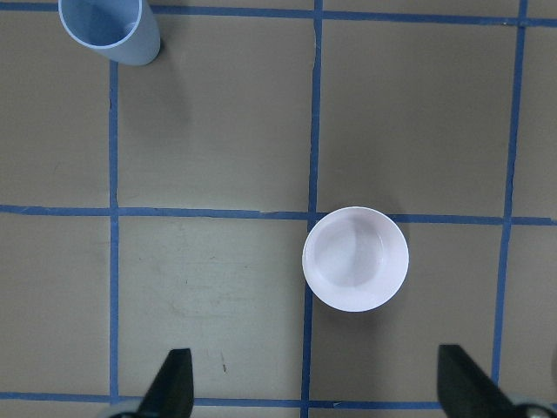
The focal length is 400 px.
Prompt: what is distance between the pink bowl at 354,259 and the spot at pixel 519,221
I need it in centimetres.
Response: 20.9 cm

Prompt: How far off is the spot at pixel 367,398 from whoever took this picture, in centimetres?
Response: 51.2 cm

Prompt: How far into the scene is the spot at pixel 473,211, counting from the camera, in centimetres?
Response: 49.7 cm

